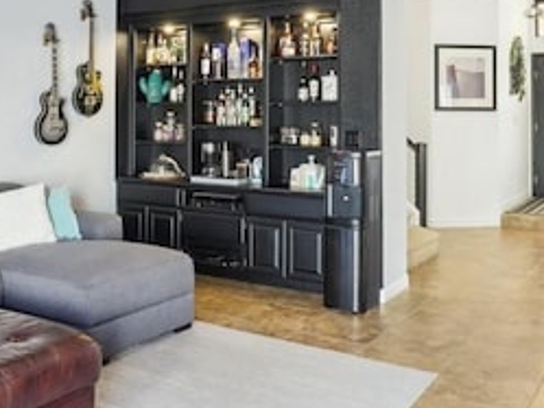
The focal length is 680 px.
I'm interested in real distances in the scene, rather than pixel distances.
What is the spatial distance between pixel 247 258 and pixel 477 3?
461 cm

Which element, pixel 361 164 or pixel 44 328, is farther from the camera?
pixel 361 164

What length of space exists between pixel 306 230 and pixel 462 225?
11.5ft

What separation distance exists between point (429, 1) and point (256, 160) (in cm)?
340

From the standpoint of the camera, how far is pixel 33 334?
9.36 ft

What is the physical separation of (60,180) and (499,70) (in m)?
5.37

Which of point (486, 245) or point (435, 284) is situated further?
point (486, 245)

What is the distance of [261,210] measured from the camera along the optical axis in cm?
533

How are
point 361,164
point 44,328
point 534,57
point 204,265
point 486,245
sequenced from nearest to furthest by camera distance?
1. point 44,328
2. point 361,164
3. point 204,265
4. point 486,245
5. point 534,57

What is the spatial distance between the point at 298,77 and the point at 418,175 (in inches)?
111

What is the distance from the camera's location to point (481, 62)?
8.11m

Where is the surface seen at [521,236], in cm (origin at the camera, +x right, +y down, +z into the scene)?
(260, 30, 774)

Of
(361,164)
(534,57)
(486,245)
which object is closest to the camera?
(361,164)

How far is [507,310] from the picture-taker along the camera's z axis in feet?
16.5

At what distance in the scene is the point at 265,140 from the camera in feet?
17.9

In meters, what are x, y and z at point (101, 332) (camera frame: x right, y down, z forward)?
(-0.93, 0.68, 3.75)

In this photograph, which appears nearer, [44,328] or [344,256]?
[44,328]

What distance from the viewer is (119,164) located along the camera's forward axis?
19.6 ft

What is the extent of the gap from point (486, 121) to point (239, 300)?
4.35 m

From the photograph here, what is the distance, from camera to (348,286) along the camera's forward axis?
4851 millimetres

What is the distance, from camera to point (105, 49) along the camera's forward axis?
574 cm

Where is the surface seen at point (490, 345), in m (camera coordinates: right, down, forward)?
(1.24, 0.79, 4.31)

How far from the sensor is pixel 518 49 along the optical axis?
894cm
